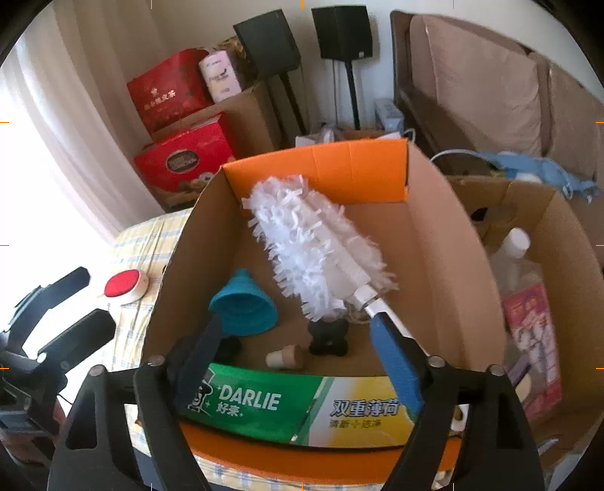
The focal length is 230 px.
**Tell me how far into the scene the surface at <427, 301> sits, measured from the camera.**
The camera is 20.6 centimeters from the surface at <427, 301>.

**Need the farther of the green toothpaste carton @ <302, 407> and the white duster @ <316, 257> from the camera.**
Looks like the white duster.

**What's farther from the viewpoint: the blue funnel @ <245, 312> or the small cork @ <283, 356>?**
The blue funnel is further.

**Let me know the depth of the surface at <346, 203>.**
I'd estimate 30.2 centimeters.

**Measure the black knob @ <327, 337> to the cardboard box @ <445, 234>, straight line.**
It comes to 14.4 centimeters.

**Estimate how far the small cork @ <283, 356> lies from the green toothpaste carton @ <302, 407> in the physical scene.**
It's about 6.0 centimeters.

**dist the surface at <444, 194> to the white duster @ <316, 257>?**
They're about 13.3 centimeters apart.

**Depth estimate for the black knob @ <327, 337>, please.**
It's 19.2 centimeters away.

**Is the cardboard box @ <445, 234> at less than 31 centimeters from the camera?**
Yes.

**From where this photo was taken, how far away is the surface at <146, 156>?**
The depth is 56.3 centimeters.

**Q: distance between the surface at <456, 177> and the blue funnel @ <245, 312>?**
About 29.1 centimeters.

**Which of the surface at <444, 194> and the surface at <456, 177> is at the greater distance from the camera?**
The surface at <456, 177> is deeper.

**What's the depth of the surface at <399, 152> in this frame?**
Its depth is about 23.4 centimeters.

